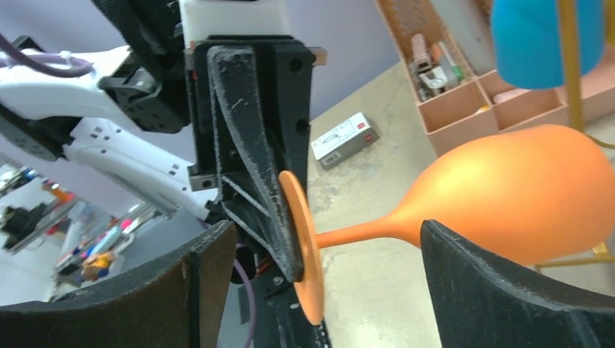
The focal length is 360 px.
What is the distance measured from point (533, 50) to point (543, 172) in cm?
15.5

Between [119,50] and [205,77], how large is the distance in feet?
0.682

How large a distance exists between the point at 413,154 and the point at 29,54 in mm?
491

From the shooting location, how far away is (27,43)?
1.398 feet

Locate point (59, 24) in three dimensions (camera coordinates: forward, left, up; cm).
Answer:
(63.7, 41.2, 24.9)

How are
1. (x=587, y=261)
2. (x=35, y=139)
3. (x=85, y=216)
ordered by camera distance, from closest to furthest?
(x=587, y=261) → (x=35, y=139) → (x=85, y=216)

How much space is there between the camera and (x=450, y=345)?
0.353 feet

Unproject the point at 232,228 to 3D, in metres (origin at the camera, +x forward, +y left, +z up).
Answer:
(0.141, 0.029, -0.021)

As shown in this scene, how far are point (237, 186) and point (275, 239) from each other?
0.133ft

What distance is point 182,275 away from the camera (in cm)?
9.6

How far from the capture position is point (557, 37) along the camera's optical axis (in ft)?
0.854

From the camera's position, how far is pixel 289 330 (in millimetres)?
494

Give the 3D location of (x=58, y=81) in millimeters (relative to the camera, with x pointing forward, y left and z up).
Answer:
(357, 233, 87)

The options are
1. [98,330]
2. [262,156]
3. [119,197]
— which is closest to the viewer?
[98,330]

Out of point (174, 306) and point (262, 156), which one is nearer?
point (174, 306)

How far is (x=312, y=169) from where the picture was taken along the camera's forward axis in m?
0.689

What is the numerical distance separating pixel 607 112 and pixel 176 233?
0.792 meters

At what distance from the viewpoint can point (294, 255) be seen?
0.183 m

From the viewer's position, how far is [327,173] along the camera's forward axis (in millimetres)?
653

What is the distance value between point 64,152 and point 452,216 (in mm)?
491

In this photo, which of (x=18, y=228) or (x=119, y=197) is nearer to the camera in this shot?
(x=119, y=197)

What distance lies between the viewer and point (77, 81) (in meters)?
0.347
